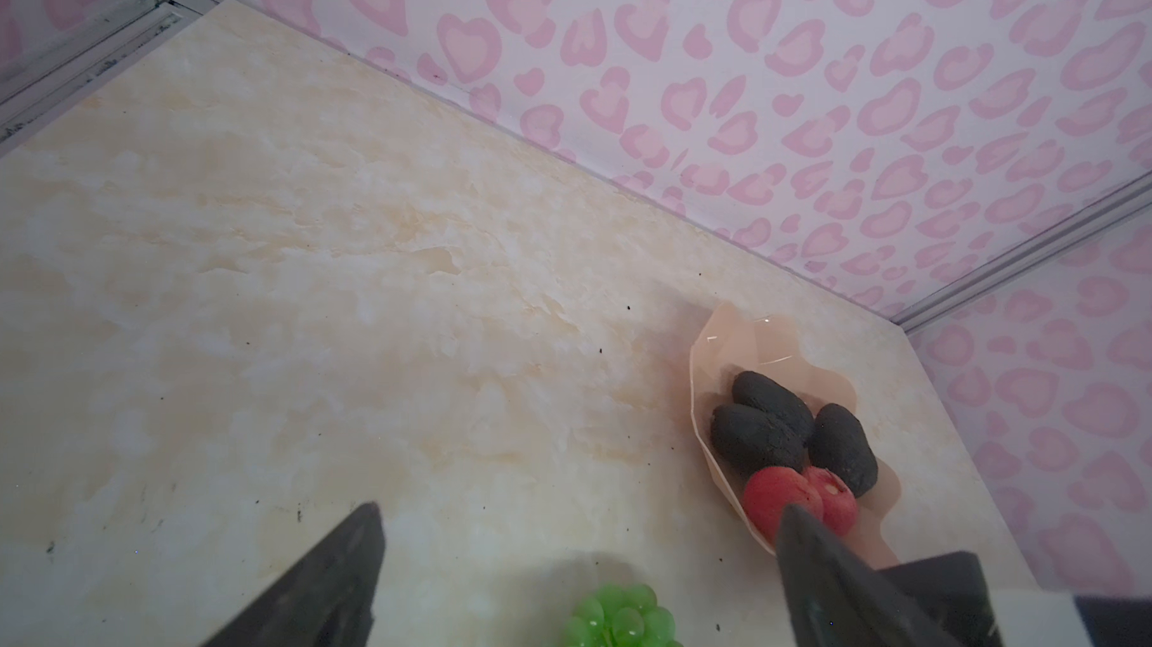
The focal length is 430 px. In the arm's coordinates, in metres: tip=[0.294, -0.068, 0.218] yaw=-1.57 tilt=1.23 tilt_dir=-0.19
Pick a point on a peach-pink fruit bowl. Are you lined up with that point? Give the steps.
Peach-pink fruit bowl: at (741, 340)
Going straight down, the gripper lands at: (390, 622)
Error right in the image ≈ 0.297 m
Error up in the image ≈ 0.237 m
Image right, in the arm's axes = (cos(yaw), sin(yaw)) = (cos(-1.57), sin(-1.57)) = (0.001, -1.000)
Image up, in the arm's axes = (-sin(yaw), cos(yaw)) = (1.000, 0.001)
Move = error right × image right + error up × image up = 0.297 × (0.001, -1.000) + 0.237 × (1.000, 0.001) = (0.237, -0.297) m
Target = tip + move = (0.294, -0.068) + (0.237, -0.297) = (0.531, -0.365) m
Length of the move = √(0.237² + (-0.297)²) = 0.380 m
Lined up (within 0.02 m)? 0.380 ≥ 0.02, so no
